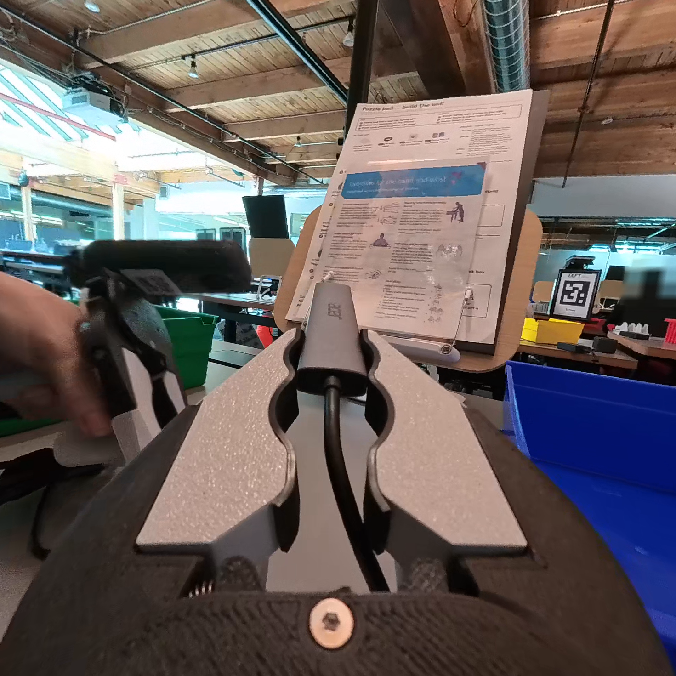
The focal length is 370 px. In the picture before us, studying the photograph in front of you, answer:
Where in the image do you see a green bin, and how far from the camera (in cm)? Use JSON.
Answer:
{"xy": [186, 344], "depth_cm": 49.1}

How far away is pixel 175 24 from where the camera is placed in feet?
13.53

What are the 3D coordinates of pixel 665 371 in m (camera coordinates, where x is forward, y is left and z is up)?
(1.472, -1.282, -0.141)

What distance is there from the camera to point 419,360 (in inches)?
18.25

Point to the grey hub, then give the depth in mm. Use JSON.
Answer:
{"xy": [329, 306], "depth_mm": 157}

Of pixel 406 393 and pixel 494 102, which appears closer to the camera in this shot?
pixel 406 393

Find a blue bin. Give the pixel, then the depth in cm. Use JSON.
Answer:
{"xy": [654, 497], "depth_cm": 34.4}

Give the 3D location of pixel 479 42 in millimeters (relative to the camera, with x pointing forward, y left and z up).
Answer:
(3287, -1163, 2414)

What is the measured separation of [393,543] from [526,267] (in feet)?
1.55

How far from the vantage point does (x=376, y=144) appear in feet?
2.10

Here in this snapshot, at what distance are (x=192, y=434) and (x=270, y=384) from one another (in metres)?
0.03

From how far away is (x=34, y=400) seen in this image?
22.3 cm

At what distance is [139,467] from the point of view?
74 millimetres

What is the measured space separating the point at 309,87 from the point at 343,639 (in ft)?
18.87

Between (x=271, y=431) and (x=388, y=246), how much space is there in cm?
48.9

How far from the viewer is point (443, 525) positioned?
0.209ft

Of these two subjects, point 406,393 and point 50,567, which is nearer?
point 50,567

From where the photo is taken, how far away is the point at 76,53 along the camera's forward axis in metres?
4.71

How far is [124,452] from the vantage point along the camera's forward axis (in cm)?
20.0

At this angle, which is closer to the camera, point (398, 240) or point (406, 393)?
point (406, 393)
